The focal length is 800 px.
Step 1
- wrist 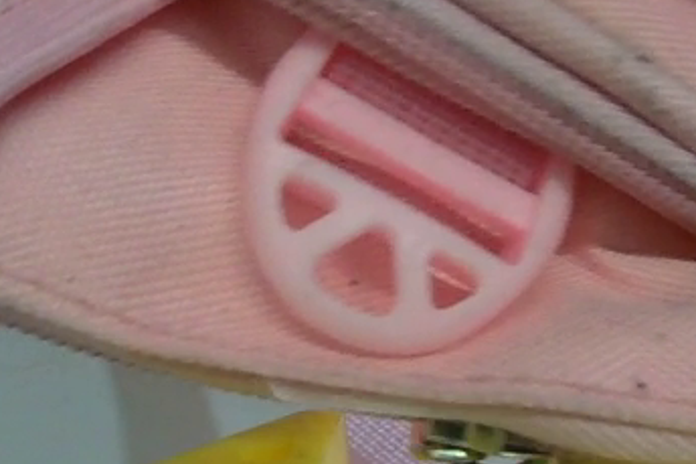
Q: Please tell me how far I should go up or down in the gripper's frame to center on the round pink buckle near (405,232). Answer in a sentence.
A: Viewed through the wrist-mounted camera, the round pink buckle near (405,232) is displaced vertically from the gripper's boresight by 3.2 cm up.
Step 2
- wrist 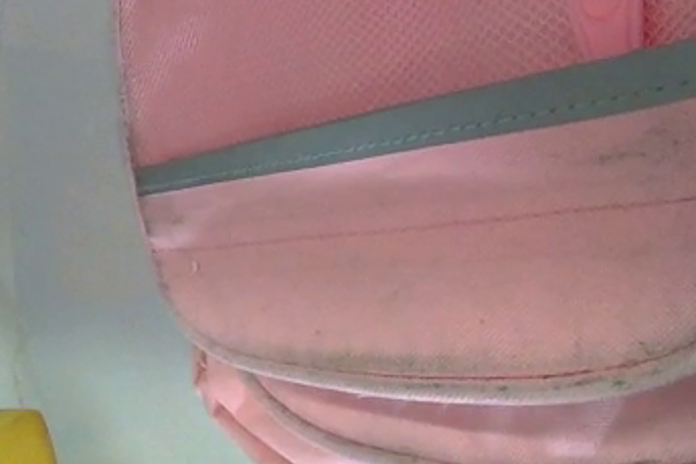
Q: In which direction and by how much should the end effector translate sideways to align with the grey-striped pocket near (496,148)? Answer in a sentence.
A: The left/right displacement of the grey-striped pocket near (496,148) relative to the tool tip is 1.1 cm to the right.
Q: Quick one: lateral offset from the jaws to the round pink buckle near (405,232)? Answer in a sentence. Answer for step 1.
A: Measured sideways from the fingers, the position of the round pink buckle near (405,232) is 0.4 cm to the left.
